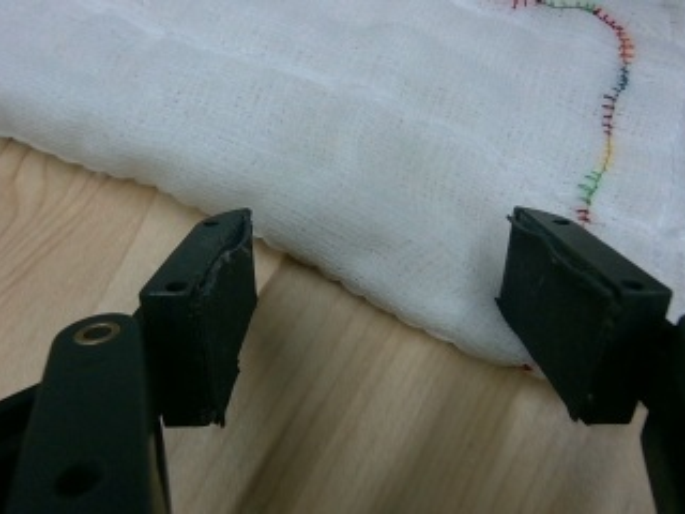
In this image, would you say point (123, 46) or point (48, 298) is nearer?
point (48, 298)

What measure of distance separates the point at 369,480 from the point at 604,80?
0.389 feet

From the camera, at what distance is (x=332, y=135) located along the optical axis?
11.7 centimetres

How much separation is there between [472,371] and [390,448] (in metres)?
0.024

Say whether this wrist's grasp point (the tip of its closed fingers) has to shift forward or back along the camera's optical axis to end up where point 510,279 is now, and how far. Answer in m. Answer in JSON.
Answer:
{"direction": "back", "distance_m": 0.022}

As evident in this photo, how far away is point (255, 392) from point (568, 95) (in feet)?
0.350

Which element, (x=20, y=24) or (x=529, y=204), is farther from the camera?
(x=20, y=24)

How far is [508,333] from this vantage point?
9.8 centimetres

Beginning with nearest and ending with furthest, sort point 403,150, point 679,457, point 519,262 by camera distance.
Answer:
1. point 679,457
2. point 519,262
3. point 403,150

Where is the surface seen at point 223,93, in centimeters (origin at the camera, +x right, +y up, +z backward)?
(-3.1, 4.3, -12.1)

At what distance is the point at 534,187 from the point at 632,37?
0.067m

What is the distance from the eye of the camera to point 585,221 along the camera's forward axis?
0.333 ft

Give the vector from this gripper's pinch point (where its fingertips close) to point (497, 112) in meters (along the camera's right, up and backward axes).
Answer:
(0.026, 0.042, 0.000)

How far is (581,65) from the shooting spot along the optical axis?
0.411ft

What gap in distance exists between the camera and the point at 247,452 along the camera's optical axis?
0.094 meters

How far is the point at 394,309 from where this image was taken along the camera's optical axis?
103mm

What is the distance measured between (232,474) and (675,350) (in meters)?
0.080

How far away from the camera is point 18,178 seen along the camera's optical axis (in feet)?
0.392

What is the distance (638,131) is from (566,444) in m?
0.077

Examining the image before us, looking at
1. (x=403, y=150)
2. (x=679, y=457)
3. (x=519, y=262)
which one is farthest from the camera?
(x=403, y=150)

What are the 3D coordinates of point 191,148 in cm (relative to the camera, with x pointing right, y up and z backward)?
(-3.8, 2.7, -11.6)

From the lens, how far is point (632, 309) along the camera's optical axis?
0.065 meters

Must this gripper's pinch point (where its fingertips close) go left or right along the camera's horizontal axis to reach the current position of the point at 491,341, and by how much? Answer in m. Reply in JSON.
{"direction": "right", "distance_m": 0.020}

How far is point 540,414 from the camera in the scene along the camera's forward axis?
0.097m

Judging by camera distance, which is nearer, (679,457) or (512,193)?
(679,457)

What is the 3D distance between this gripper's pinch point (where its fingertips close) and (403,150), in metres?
0.033

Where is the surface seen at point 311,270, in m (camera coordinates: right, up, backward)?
(-0.007, -0.003, -0.109)
